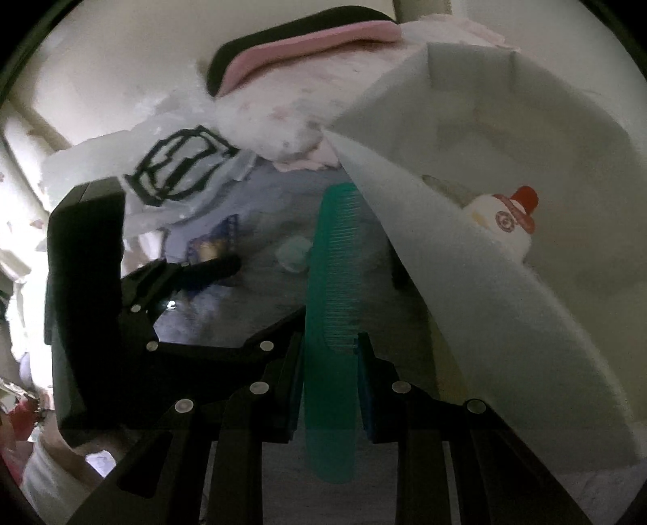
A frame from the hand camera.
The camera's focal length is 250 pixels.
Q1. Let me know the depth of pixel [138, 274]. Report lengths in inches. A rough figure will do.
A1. Approx. 5 in.

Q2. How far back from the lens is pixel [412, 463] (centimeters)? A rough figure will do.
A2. Approx. 5 cm.

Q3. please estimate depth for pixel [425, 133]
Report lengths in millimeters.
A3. Approx. 216 mm.

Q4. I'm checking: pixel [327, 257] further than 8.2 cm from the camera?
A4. Yes.

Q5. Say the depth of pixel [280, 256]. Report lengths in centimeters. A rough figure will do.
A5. Approx. 24 cm.

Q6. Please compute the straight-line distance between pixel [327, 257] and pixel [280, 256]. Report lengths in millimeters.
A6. Approx. 131 mm.

